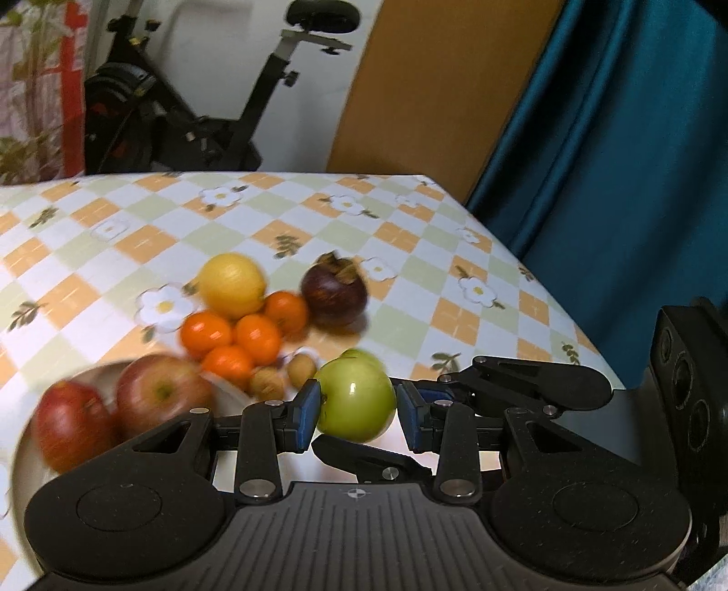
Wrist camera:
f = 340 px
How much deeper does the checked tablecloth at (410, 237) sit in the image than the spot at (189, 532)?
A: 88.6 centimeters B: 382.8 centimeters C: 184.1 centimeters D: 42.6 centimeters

D

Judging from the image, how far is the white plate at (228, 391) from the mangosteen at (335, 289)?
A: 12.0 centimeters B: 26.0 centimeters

A

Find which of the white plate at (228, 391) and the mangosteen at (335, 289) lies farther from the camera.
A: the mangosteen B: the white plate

A

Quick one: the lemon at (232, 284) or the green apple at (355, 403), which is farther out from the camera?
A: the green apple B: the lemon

B

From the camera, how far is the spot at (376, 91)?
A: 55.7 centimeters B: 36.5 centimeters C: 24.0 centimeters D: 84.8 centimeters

A

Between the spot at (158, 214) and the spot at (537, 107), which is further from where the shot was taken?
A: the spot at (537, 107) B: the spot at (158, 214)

A

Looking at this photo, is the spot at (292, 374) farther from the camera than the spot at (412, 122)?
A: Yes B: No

B

